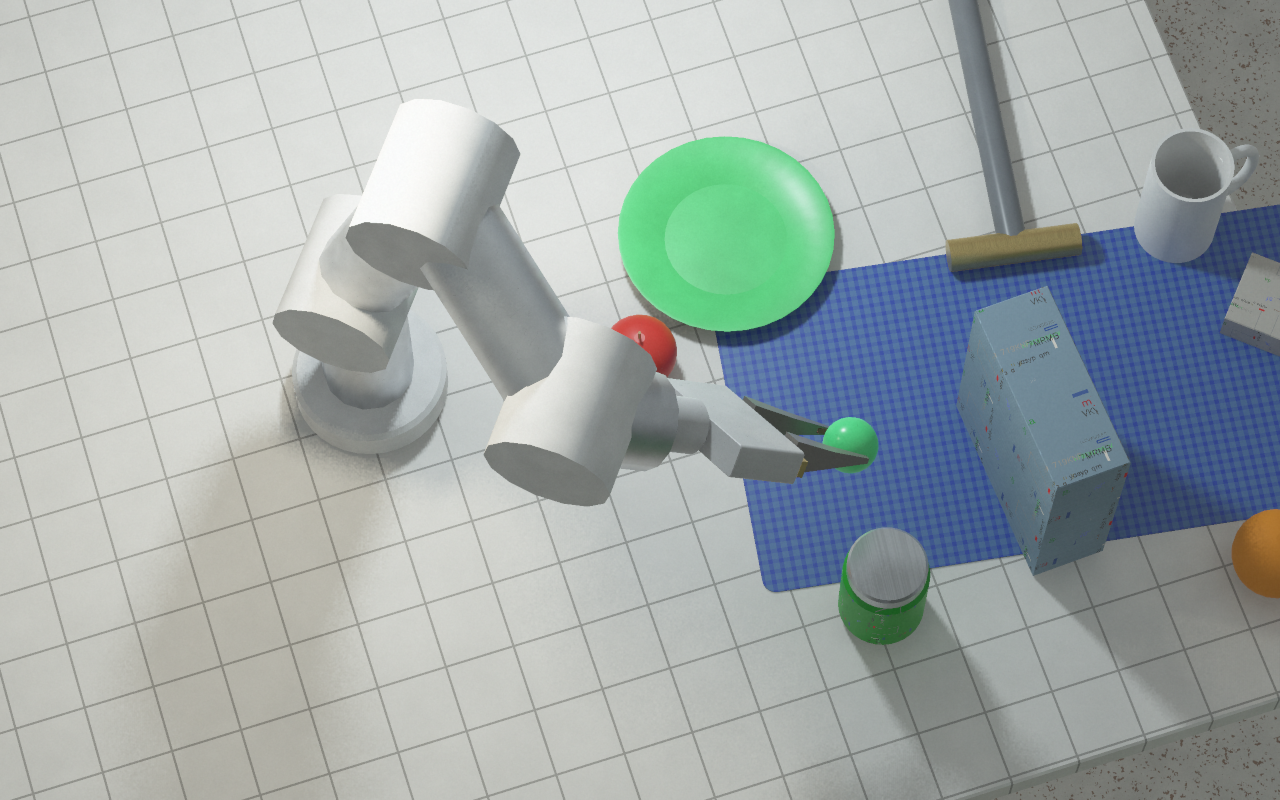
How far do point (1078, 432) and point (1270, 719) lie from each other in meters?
0.841

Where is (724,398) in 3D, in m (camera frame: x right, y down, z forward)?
(0.063, -0.001, 2.749)

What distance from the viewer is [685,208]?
3.072 metres

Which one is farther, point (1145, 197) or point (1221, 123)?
point (1221, 123)

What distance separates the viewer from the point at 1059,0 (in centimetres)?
315.7

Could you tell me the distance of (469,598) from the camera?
294.0cm

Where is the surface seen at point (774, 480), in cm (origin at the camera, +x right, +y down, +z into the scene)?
(9.9, 5.9, 268.9)

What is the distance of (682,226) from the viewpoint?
10.058ft

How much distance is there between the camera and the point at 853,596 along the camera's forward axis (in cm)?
285.7

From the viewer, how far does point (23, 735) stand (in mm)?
2895

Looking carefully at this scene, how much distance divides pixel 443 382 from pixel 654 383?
369 mm

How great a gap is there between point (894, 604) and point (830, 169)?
0.435 metres

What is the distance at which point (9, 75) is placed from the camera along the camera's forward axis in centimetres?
313.0

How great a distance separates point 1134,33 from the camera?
10.316ft

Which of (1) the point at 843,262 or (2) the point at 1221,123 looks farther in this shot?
(2) the point at 1221,123

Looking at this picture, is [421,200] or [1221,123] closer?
[421,200]

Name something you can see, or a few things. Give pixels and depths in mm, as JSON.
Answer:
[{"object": "hammer", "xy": [997, 167], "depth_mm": 3063}, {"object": "jar", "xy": [884, 586], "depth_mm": 2841}]

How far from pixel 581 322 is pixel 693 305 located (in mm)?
421
